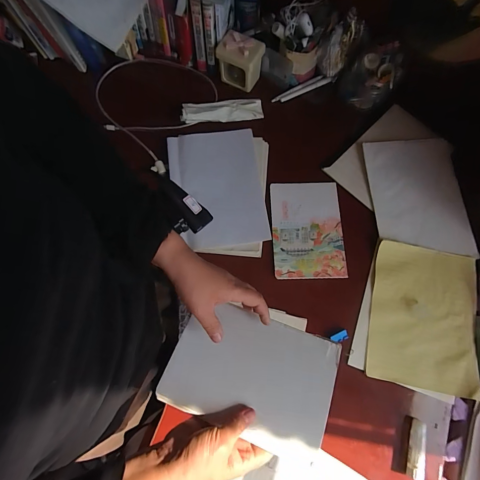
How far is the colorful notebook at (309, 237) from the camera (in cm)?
60.3
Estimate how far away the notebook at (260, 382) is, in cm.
39.0
